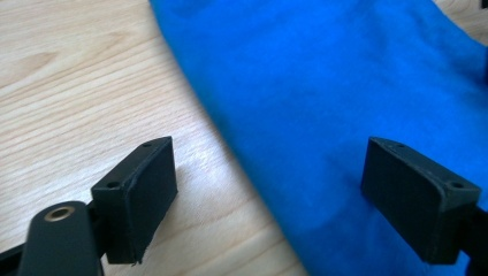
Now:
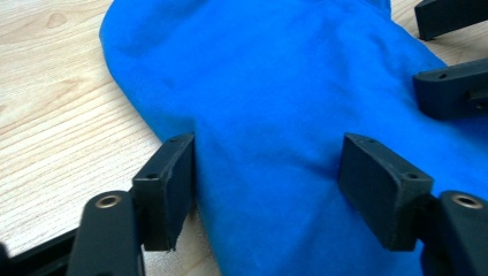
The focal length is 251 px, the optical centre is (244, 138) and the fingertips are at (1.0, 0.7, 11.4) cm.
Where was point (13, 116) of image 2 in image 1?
[67, 63]
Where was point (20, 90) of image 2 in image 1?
[69, 39]
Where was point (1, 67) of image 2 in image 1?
[48, 15]
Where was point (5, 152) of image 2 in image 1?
[64, 95]
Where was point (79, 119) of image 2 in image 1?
[131, 69]
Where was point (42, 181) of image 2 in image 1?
[96, 124]
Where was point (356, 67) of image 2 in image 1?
[394, 37]
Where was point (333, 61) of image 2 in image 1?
[368, 33]
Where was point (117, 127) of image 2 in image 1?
[167, 79]
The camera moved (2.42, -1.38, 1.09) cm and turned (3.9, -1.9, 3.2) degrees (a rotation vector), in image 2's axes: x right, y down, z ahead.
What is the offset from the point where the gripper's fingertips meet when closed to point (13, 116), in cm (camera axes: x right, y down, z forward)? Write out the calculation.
Same point in image 1: (67, 63)
Lens distortion: small
Corrected for the turn = (67, 63) rotated by (-3.9, 1.9, -3.2) degrees = (79, 92)
Disparity in x = 79 - 13 = 66 px
Pixels from centre = 79 - 244 = -165 px
Depth = (focal length * move right - pixels from centre * move ahead) / disparity = (251 * 2.42 - (-165) * 1.09) / 66 = (607.42 - (-179.85)) / 66 = 787.27 / 66 = 11.9 cm
Right of the camera ~ -11.1 cm
Down from the camera ~ -1.0 cm
Offset = (right, down, depth) - fingertips = (-11.1, -1.0, 11.9) - (1.0, 0.7, 11.4) = (-12.1, -1.7, 0.5) cm
Between the fingers? no
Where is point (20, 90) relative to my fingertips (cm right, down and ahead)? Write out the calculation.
Same point in image 1: (69, 39)
Lens distortion: small
Corrected for the turn = (69, 39) rotated by (-3.9, 1.9, -3.2) degrees = (80, 69)
Disparity in x = 80 - 20 = 60 px
Pixels from centre = 80 - 244 = -164 px
Depth = (focal length * move right - pixels from centre * move ahead) / disparity = (251 * 2.42 - (-164) * 1.09) / 60 = (607.42 - (-178.76)) / 60 = 786.18 / 60 = 13.1 cm
Right of the camera = (x - centre x) * depth / focal length = (20 - 244) * 13.1 / 251 = -11.7 cm
Down from the camera = (y - centre y) * depth / focal length = (90 - 138) * 13.1 / 251 = -2.5 cm
Offset = (right, down, depth) - fingertips = (-11.7, -2.5, 13.1) - (1.0, 0.7, 11.4) = (-12.7, -3.2, 1.7) cm
Between the fingers? no
